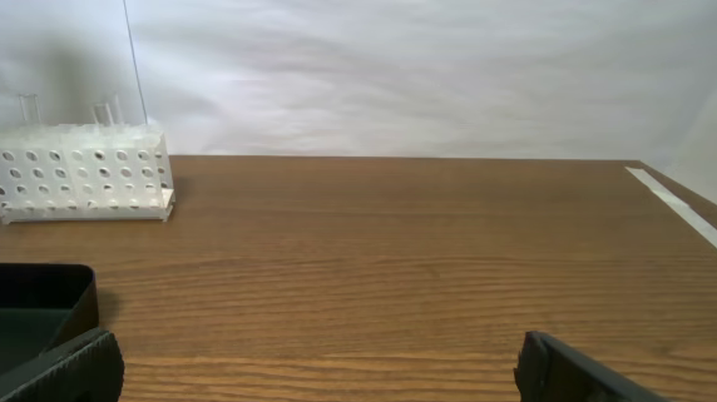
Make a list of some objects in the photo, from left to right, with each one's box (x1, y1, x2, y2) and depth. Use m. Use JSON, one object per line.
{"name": "clear test tube", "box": [19, 94, 40, 125], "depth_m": 0.584}
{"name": "clear test tube", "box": [93, 103, 114, 126], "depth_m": 0.588}
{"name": "clear test tube", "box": [109, 93, 124, 125], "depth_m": 0.586}

